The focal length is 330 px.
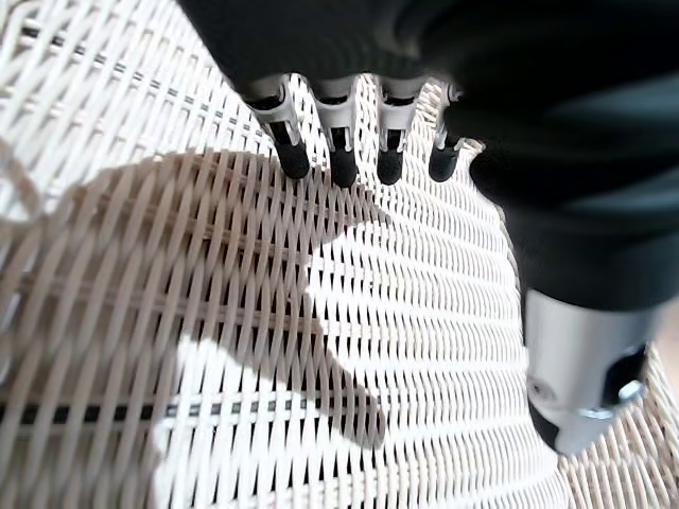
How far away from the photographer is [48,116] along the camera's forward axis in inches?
3.53

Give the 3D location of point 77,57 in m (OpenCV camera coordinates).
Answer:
(-0.081, -0.065, 0.100)

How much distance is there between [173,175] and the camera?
0.108 metres

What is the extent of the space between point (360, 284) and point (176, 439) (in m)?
0.091

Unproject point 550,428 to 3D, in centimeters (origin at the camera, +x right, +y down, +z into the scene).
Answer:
(4.8, 3.7, 7.9)

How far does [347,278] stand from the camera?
0.149 metres

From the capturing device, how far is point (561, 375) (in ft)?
0.226

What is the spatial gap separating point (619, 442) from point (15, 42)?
32.7 cm

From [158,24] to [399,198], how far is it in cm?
13.0

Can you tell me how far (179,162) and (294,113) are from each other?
4.2cm

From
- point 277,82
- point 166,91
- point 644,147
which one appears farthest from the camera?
point 166,91

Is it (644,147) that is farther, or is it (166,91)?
(166,91)

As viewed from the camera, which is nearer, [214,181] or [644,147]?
[644,147]

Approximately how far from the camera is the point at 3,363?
0.070m

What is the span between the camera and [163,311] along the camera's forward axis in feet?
0.306

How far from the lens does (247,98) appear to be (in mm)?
95

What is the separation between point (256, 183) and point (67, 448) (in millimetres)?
99

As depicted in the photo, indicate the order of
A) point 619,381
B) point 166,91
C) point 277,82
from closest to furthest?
point 619,381 → point 277,82 → point 166,91

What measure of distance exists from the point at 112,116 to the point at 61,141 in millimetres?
18

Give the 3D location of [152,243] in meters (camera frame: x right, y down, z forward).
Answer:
(-0.057, -0.009, 0.097)

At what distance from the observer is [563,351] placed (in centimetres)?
6.6

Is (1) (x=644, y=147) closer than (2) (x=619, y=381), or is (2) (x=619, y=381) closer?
(1) (x=644, y=147)

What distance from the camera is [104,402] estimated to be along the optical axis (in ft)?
0.258
